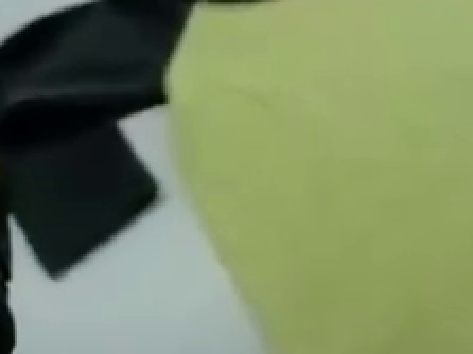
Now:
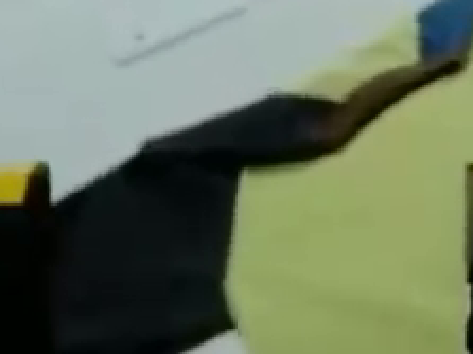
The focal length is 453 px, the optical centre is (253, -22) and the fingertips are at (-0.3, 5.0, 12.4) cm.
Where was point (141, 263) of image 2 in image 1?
[108, 54]
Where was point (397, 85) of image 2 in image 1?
out of view
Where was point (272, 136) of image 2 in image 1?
out of view
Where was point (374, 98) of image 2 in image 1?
out of view
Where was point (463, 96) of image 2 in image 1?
out of view
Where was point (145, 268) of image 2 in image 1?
[111, 57]
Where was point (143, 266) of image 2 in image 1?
[109, 55]
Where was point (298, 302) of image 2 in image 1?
[217, 91]
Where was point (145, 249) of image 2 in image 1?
[114, 45]
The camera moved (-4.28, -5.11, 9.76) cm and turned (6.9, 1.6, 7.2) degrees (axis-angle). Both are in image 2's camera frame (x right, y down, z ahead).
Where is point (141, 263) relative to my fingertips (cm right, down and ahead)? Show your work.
Same point in image 1: (108, 54)
Lens distortion: too large to triangulate
Depth ≈ 21.1 cm
Right of the camera ≈ -6.3 cm
Down from the camera ≈ 16.0 cm
From the fingertips = (right, down, depth) − fingertips = (-6.3, 16.0, 21.1) − (-0.3, 5.0, 12.4) = (-6.0, 11.0, 8.7) cm
Between the fingers? no
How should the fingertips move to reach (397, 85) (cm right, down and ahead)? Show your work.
Same point in image 1: out of view, so can't triangulate
Depth ≈ 30.3 cm
Right of the camera ≈ 10.2 cm
Down from the camera ≈ 7.6 cm
From the fingertips = (right, down, depth) − fingertips = (10.2, 7.6, 30.3) − (-0.3, 5.0, 12.4) = (10.5, 2.6, 17.9) cm
Between the fingers? no
